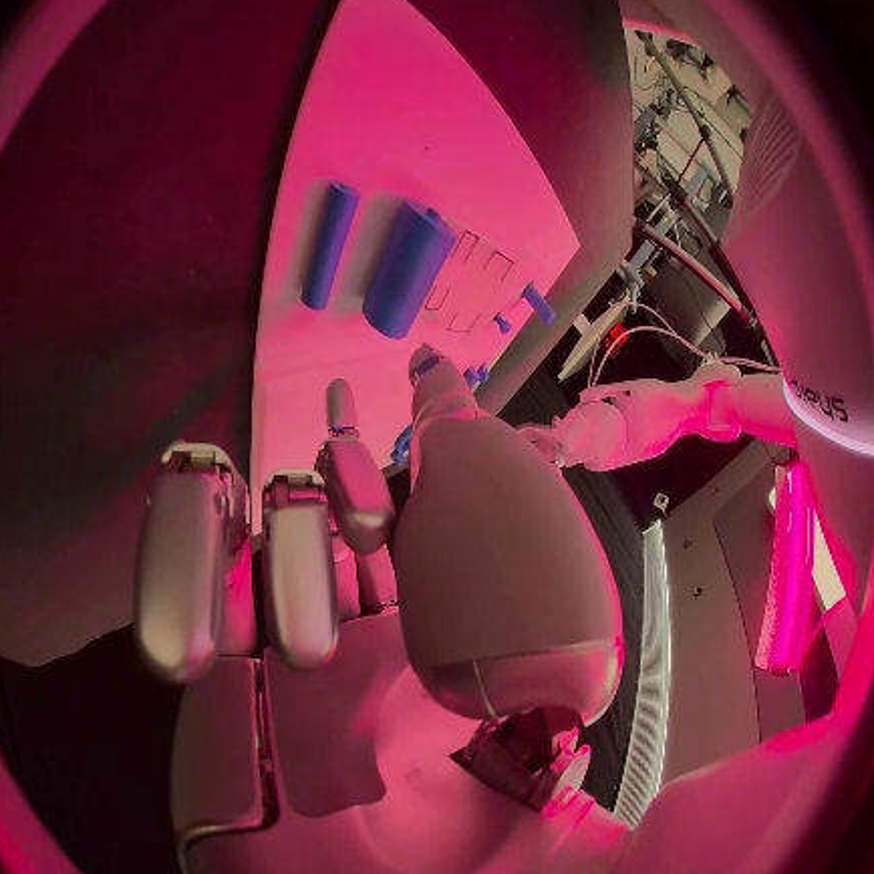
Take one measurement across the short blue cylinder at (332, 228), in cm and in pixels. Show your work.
True span ≈ 4.8 cm
Edge pixels: (311, 306), (345, 186)
Apparent span = √((345 - 311)² + (306 - 186)²) = 125 px
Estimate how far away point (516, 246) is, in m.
0.209
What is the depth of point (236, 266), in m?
0.098
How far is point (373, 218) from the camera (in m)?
0.120
